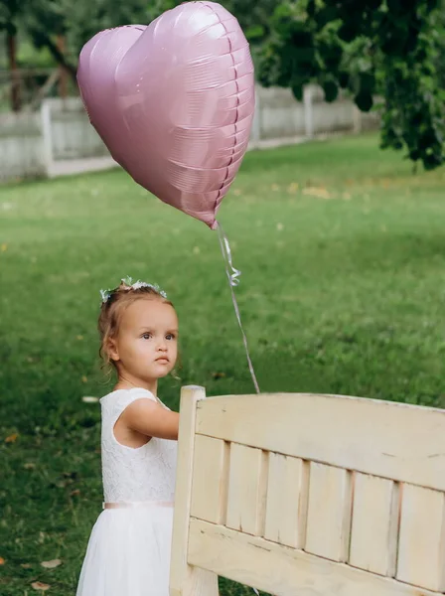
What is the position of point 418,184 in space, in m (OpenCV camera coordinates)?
(2.98, -1.73, 18.34)

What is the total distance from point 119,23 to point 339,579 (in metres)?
25.3

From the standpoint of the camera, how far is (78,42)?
29.4m

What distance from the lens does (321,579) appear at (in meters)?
2.08

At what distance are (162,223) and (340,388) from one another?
7712 millimetres

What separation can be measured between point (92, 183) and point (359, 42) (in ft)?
28.2

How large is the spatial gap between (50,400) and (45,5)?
704 inches

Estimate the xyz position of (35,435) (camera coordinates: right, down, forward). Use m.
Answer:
(-0.92, 0.68, 5.95)

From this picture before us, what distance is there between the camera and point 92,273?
10.6m

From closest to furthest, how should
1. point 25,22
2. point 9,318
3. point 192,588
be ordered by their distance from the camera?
point 192,588 < point 9,318 < point 25,22

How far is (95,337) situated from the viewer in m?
8.16

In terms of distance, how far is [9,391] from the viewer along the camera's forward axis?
675 cm

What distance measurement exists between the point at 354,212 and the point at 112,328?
1237 cm

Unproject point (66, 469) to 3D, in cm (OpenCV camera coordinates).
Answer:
(-70, 77, 542)

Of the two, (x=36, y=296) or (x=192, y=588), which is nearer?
(x=192, y=588)

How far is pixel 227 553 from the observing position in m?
2.22

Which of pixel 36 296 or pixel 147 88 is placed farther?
pixel 36 296

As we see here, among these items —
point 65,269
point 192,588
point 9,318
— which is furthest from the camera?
point 65,269

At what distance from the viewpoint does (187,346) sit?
7.79m

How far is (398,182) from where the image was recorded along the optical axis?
737 inches

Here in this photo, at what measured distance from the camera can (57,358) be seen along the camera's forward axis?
296 inches

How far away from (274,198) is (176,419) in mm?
14428

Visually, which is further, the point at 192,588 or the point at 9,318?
the point at 9,318
